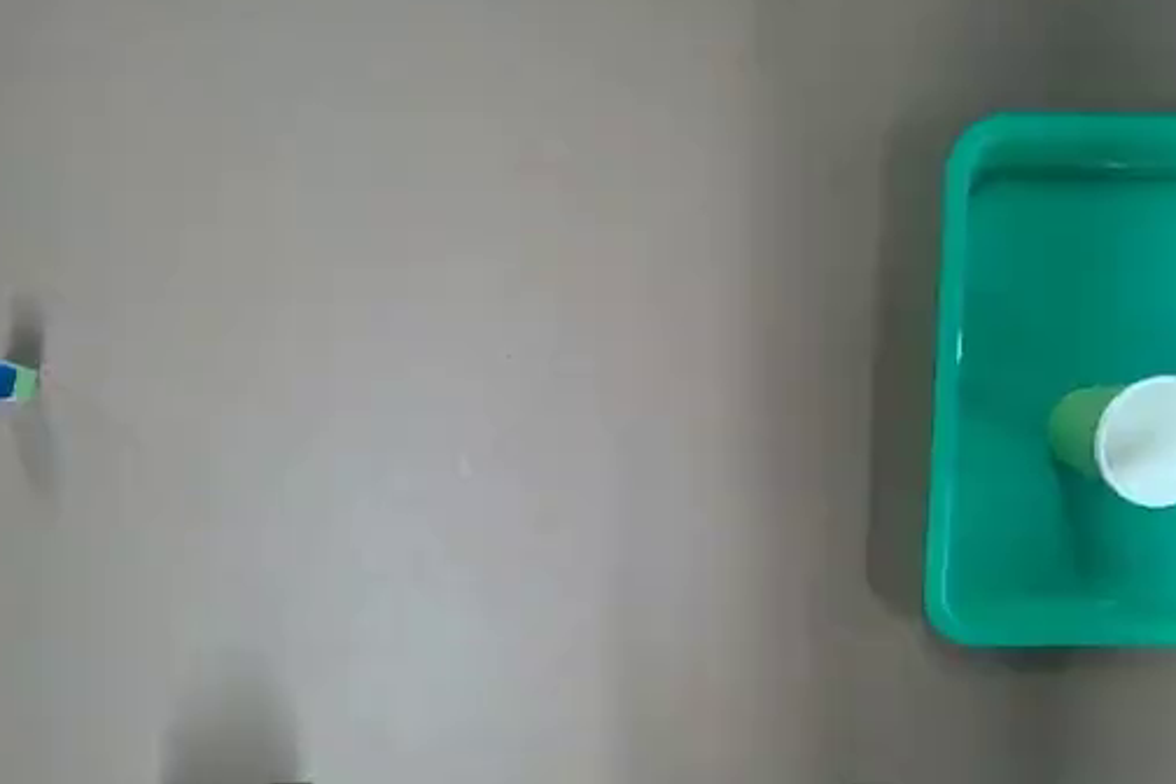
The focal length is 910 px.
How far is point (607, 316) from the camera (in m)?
0.586
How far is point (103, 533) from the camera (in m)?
0.607
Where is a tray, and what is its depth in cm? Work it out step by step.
Pixel: (1004, 591)
Edges: (1133, 646), (1162, 115)
Apparent size = sqrt((1162 - 1133)^2 + (646 - 115)^2) = 532 px
Actual size ≈ 33.6 cm
Depth = focal length * actual size / apparent size = 910 * 33.6 / 532 = 57.5 cm
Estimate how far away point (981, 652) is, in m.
0.626
